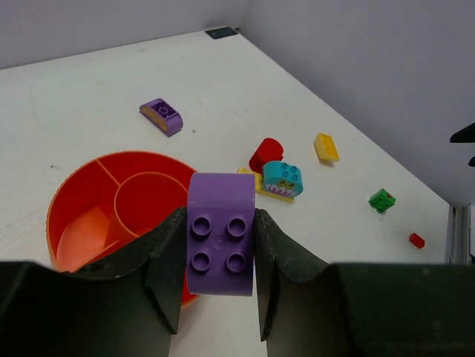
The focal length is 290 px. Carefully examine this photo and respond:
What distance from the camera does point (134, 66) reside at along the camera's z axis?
502 millimetres

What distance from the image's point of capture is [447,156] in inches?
26.73

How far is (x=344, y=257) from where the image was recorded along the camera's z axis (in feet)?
1.452

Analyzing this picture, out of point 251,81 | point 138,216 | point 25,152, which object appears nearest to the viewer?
point 138,216

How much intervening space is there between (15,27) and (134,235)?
13.74 inches

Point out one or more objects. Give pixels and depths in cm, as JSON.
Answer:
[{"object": "purple four-stud lego", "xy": [221, 234], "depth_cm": 13.6}]

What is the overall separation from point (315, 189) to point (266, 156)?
0.118m

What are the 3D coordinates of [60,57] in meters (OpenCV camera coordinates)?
(-0.265, -0.191, 0.445)

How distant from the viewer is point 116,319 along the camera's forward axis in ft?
0.193

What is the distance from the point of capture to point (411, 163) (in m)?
0.728

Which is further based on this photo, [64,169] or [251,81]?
[251,81]

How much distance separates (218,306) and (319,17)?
0.683 m

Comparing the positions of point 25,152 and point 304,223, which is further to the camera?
point 304,223

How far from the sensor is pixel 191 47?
2.027ft

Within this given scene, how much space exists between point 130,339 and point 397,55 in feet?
2.502

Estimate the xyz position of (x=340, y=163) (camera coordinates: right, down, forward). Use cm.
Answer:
(22.1, -3.7, 58.9)

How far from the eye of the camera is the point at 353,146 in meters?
0.651

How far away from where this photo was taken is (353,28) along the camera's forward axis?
0.662 meters
